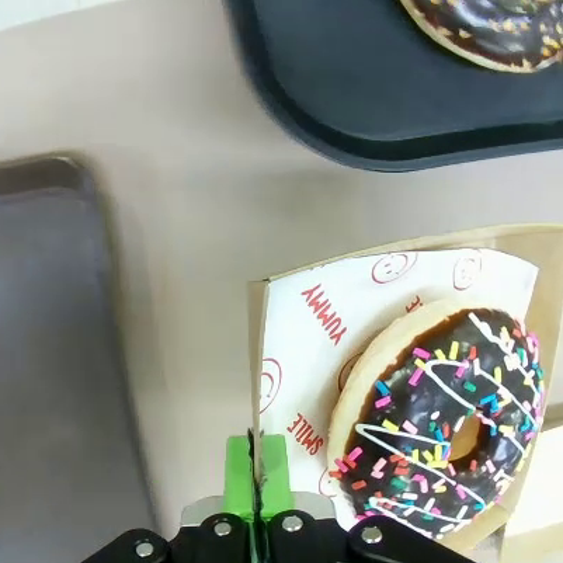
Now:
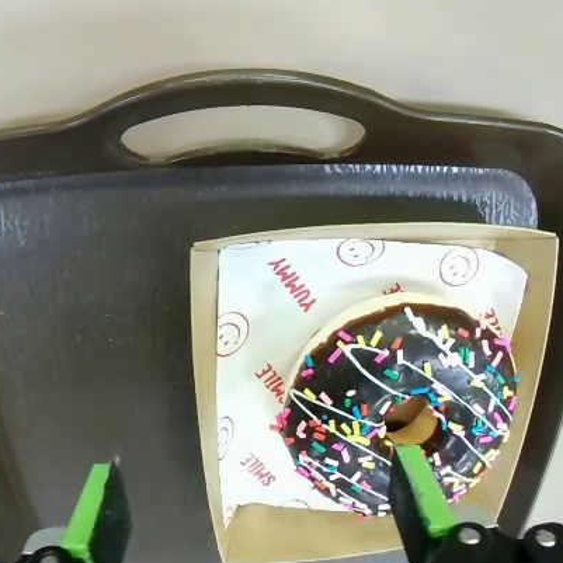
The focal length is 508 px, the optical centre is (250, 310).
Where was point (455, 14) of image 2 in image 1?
[27, 105]
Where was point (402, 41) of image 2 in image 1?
[0, 130]
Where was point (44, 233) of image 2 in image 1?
out of view
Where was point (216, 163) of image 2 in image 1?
out of view
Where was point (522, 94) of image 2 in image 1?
[70, 139]
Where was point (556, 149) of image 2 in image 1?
[68, 168]
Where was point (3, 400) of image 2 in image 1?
out of view
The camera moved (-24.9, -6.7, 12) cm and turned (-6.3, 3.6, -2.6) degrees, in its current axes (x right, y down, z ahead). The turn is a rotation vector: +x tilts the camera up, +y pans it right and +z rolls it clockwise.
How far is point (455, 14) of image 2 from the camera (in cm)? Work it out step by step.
Same point in image 1: (27, 105)
Lens distortion: too large to triangulate
Estimated depth ≈ 16.5 cm
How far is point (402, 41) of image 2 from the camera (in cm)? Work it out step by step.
Same point in image 1: (0, 130)
Lens distortion: too large to triangulate
Estimated depth ≈ 17.0 cm
